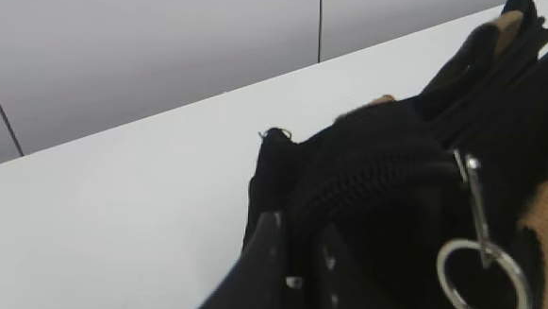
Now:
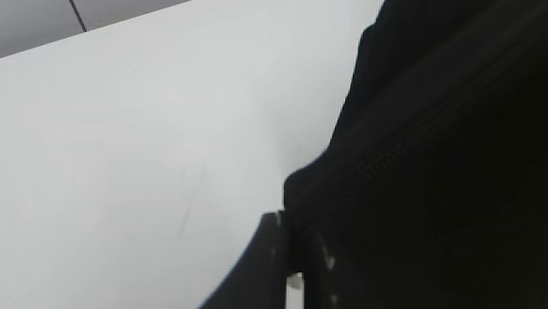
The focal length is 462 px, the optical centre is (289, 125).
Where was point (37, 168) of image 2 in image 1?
out of view
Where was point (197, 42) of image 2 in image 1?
[121, 169]
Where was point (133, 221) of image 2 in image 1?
out of view
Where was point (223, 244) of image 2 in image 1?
out of view
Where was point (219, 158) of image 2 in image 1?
[131, 297]
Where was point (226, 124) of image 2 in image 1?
[143, 257]
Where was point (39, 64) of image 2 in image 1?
out of view
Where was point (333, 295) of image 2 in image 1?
on the gripper
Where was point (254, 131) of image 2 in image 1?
[171, 264]
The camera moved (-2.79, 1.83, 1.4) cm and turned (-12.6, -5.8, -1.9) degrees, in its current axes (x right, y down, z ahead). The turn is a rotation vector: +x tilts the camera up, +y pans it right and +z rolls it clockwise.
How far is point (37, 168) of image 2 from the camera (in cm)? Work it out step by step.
In image 1: out of view, so can't triangulate
Estimated depth ≈ 36.4 cm
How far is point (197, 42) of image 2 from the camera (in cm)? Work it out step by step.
In image 1: (121, 169)
Lens distortion: small
Corrected for the turn = (121, 169) rotated by (12.6, 5.8, 1.9) degrees = (172, 62)
Parallax in x = 172 − 197 = -25 px
Pixels from centre = 172 − 289 = -117 px
Depth = (focal length × move right − pixels from centre × move ahead) / parallax = (462 × (-2.79) − (-117) × 1.4) / (-25) = (-1288.98 − (-163.8)) / (-25) = -1125.18 / (-25) = 45.0 cm
